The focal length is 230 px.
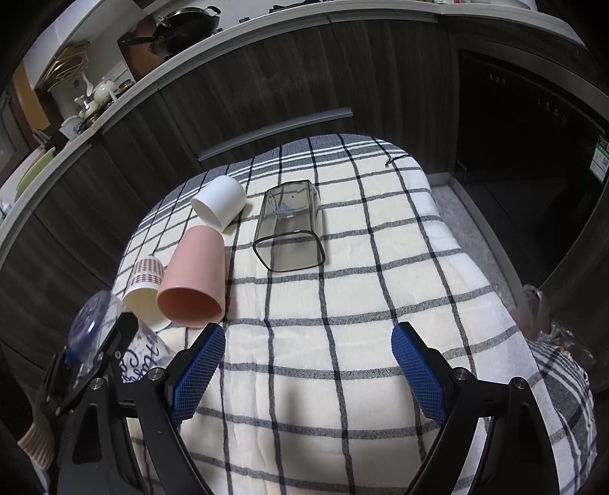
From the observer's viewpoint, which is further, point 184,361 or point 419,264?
point 419,264

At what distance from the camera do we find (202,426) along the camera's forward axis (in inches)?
6.52

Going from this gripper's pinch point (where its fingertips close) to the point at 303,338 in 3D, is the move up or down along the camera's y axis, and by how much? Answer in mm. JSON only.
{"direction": "down", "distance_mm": 34}

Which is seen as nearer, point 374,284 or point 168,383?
point 168,383

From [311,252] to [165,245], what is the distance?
273mm

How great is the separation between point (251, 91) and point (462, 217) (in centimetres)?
90.0

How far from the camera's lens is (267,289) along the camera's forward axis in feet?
0.812

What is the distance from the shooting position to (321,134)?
0.723 m

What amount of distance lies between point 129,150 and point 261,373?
0.989 metres

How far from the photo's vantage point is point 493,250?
0.629 metres

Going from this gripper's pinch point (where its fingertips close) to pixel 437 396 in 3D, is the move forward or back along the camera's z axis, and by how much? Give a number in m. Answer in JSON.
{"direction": "back", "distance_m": 0.068}

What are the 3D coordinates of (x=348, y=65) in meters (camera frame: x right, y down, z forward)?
(0.123, -0.594, 0.521)

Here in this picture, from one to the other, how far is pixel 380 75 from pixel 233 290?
747 millimetres

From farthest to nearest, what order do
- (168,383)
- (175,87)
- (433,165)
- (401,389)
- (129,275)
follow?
(433,165), (175,87), (129,275), (401,389), (168,383)

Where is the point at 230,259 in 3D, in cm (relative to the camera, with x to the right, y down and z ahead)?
(-10.0, -0.1, 28.9)

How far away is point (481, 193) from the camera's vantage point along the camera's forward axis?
2.054 ft

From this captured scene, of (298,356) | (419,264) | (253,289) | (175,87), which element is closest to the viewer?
(298,356)

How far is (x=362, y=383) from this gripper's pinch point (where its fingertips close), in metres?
0.084

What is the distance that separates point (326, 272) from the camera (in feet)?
0.792

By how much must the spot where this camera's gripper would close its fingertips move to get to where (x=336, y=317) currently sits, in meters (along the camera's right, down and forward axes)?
(0.024, 0.015, 0.080)

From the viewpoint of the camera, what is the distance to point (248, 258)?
283mm

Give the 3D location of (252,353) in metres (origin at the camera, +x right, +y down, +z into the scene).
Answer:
(-0.053, 0.087, 0.206)

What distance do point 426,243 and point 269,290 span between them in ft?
0.577

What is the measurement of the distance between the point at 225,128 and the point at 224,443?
83.8cm

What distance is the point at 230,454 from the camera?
14.6 centimetres

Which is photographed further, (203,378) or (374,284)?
(374,284)

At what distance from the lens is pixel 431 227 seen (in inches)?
9.38
